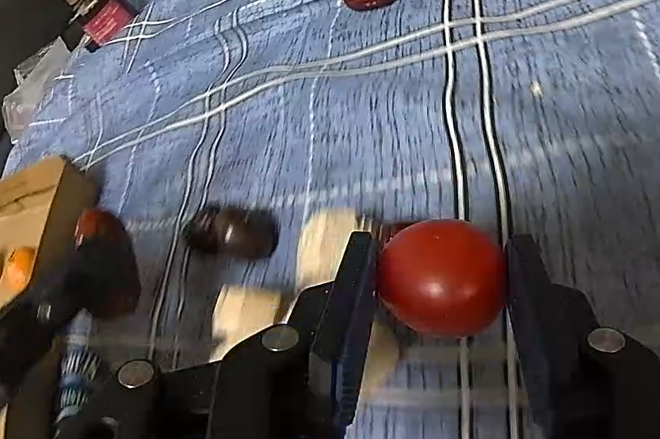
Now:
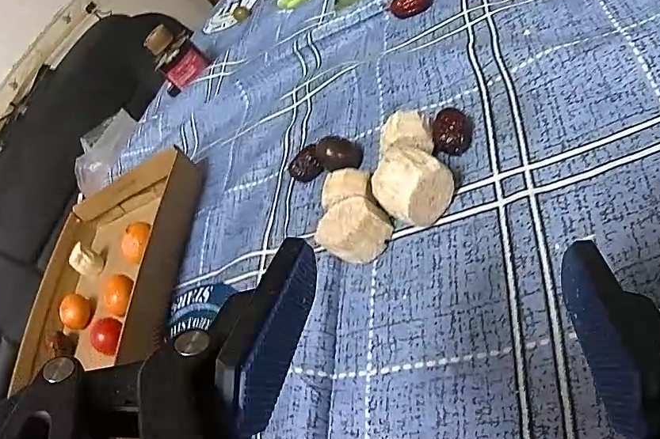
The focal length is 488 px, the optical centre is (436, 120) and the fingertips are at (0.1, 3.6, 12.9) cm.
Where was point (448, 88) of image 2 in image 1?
[407, 160]
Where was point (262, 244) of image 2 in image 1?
[151, 327]
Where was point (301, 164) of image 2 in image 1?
[199, 228]
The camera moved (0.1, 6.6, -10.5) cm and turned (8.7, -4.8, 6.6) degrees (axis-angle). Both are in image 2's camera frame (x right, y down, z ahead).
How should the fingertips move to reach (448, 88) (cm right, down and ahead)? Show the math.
Same point in image 1: (407, 160)
Lens distortion: small
Without the rotation = (407, 160) rotated by (-8.7, 4.8, -6.6) degrees = (457, 237)
Parallax in y = 237 − 88 = 149 px
Pixels from centre = 237 − 120 = 117 px
Depth = (focal length × move down − pixels from centre × move ahead) ÷ parallax = (488 × 6.6 − 117 × (-10.5)) ÷ 149 = (3220.8 − (-1228.5)) ÷ 149 = 4449.3 ÷ 149 = 29.9 cm
Right of the camera = (x − centre x) × depth ÷ focal length = (448 − 436) × 29.9 ÷ 488 = 0.7 cm
Down from the camera = (y − centre y) × depth ÷ focal length = (88 − 120) × 29.9 ÷ 488 = -2.0 cm
From the fingertips = (right, down, depth) − fingertips = (0.7, -2.0, 29.9) − (0.1, 3.6, 12.9) = (0.6, -5.6, 17.0) cm
Is that point where the fingertips would close? no
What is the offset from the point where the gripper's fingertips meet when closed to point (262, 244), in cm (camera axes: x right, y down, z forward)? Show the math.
Same point in image 1: (151, 327)
Lens distortion: too large to triangulate
Depth by eye ≈ 28.7 cm
Right of the camera ≈ -10.9 cm
Down from the camera ≈ 7.9 cm
From the fingertips = (right, down, depth) − fingertips = (-10.9, 7.9, 28.7) − (0.1, 3.6, 12.9) = (-11.0, 4.3, 15.8) cm
Is that point where the fingertips would close? no
